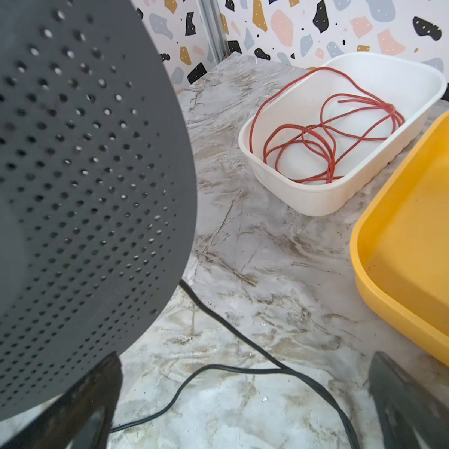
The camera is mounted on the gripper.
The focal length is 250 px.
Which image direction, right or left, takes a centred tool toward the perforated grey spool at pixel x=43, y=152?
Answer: left
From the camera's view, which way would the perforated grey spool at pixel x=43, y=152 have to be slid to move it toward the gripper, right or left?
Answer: right
